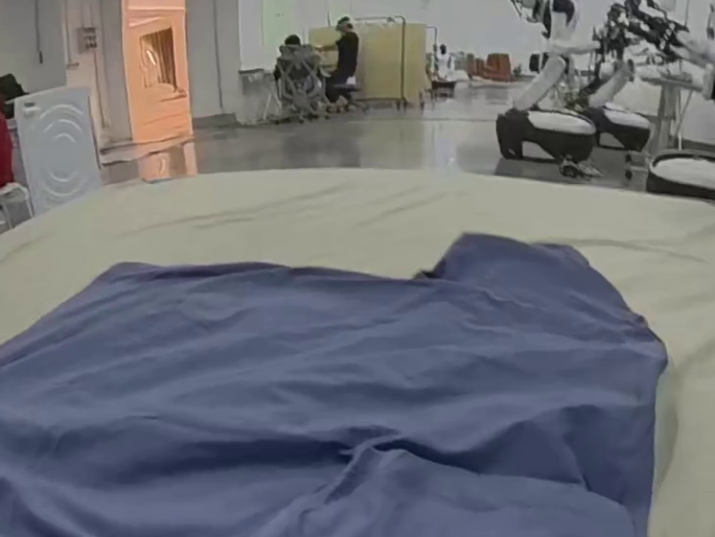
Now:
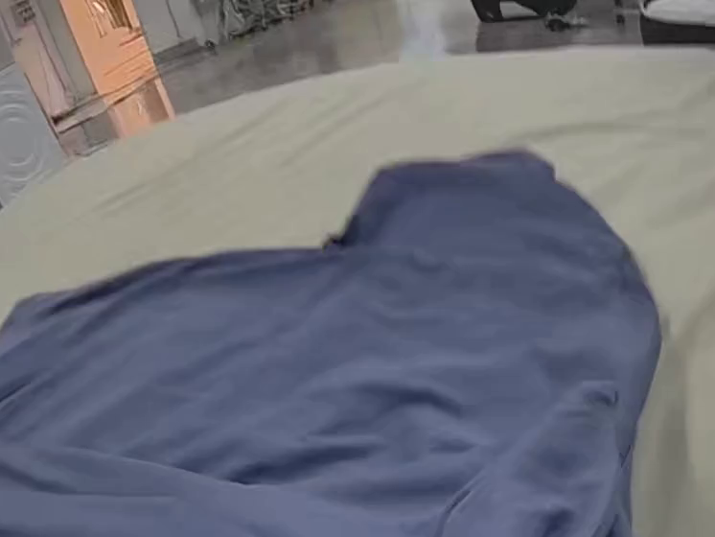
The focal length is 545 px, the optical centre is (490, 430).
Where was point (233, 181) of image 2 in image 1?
[316, 227]
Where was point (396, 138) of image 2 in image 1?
[457, 224]
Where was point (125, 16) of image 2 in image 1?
[172, 74]
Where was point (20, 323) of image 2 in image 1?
[120, 279]
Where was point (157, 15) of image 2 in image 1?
[206, 82]
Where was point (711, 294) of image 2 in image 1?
[698, 351]
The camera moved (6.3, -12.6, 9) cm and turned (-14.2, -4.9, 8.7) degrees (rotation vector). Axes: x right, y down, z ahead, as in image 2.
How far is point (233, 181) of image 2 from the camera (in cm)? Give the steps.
In image 1: (316, 227)
Lens distortion: too large to triangulate
Depth ~ 56.0 cm
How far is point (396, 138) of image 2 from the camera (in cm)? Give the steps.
In image 1: (457, 224)
Lens distortion: too large to triangulate
Depth ~ 55.9 cm
